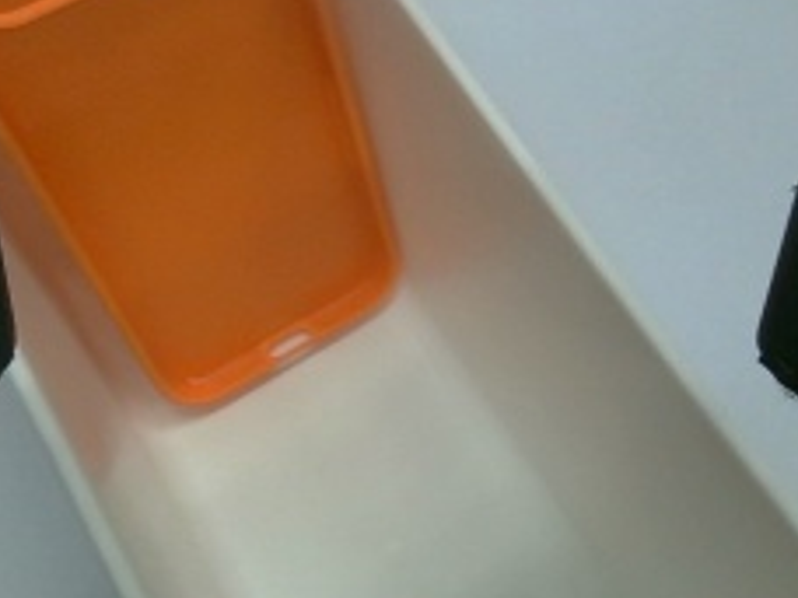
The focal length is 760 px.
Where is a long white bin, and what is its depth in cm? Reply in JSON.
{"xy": [474, 508], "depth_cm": 20.3}
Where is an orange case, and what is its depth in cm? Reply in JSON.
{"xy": [141, 50], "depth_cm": 15.8}
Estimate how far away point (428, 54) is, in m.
0.152
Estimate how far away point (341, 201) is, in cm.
19.9
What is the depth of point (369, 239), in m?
0.210
